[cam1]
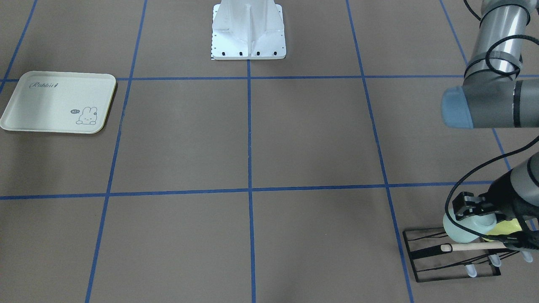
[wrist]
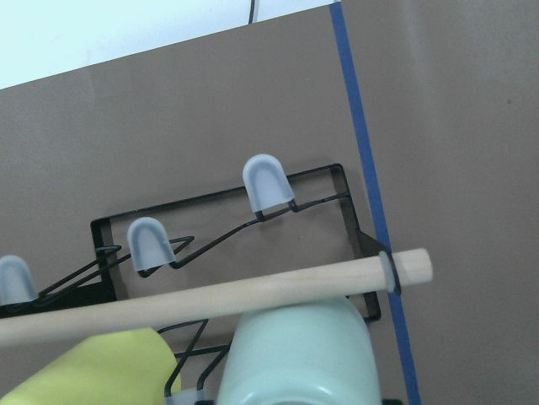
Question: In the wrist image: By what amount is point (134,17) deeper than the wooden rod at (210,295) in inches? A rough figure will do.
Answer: 9

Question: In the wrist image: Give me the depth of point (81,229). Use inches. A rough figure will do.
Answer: 14

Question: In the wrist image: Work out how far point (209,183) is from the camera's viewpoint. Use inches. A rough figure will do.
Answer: 14

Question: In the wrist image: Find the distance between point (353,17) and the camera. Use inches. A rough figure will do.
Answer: 13

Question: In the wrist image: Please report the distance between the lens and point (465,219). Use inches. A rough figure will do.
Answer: 13

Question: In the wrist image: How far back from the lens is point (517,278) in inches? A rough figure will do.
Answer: 12

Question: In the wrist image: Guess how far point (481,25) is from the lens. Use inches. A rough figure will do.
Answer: 13

